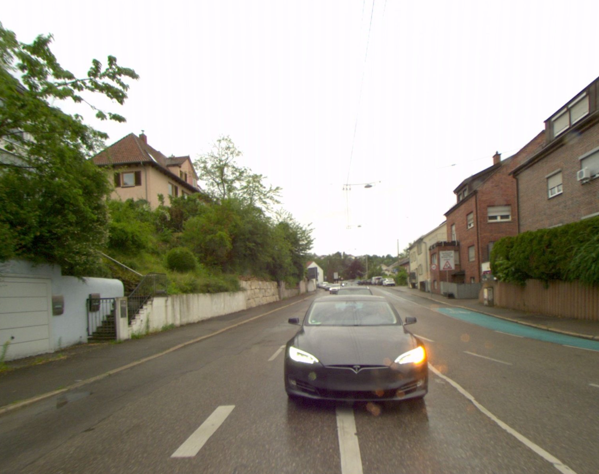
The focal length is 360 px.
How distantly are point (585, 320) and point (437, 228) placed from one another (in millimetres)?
32226

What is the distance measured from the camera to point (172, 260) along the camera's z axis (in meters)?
19.4

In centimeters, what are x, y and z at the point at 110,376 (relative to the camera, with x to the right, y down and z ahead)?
(-417, 305, 759)

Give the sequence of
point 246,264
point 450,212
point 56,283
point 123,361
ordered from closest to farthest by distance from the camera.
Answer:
point 123,361, point 56,283, point 246,264, point 450,212

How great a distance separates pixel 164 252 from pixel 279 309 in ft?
27.8

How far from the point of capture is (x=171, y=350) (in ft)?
34.0

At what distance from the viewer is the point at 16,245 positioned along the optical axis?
29.6 feet

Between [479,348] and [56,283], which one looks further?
[56,283]

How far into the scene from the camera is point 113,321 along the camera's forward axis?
1234cm

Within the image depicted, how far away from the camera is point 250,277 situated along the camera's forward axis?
2947 cm

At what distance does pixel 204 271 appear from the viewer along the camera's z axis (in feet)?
69.1

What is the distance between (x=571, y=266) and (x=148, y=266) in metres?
17.7

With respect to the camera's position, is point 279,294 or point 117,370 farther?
point 279,294

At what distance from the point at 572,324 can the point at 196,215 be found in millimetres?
24083

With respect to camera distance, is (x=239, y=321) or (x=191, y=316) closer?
(x=191, y=316)

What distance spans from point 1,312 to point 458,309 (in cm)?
2167

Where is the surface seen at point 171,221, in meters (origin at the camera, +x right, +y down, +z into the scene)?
(-9.71, -1.01, 28.10)

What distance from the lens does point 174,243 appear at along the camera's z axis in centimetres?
2472

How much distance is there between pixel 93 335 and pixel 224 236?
10707 millimetres

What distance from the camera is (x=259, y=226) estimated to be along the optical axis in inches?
1195

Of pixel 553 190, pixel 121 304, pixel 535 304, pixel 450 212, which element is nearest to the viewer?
pixel 121 304

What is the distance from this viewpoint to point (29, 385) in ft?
22.4

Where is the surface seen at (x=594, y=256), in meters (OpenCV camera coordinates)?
(10.42, 0.71, 12.55)
